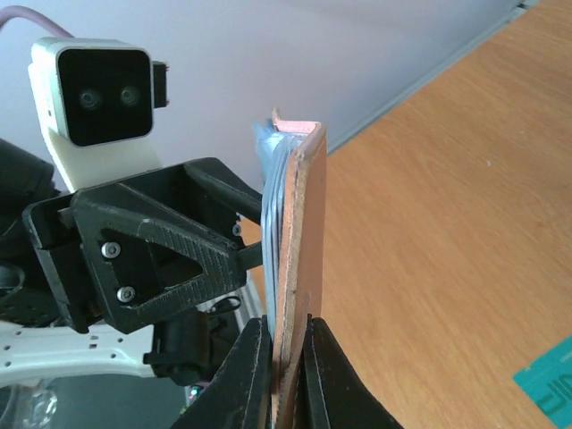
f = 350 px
Question: Could you figure out which of the point at (12, 240) and the point at (455, 91) is farther away?
Answer: point at (455, 91)

Question: What's the depth to the point at (262, 57), in cm?
Answer: 55.6

Question: Has the point at (282, 397) got more than 6 cm of space between it and the camera? Yes or no?
Answer: yes

Question: Which one's nearer, the point at (142, 147) or the point at (336, 235)?
Answer: point at (142, 147)

Question: what's the real distance the point at (12, 240) to the point at (455, 91)
(Unit: cm)
Answer: 61.0

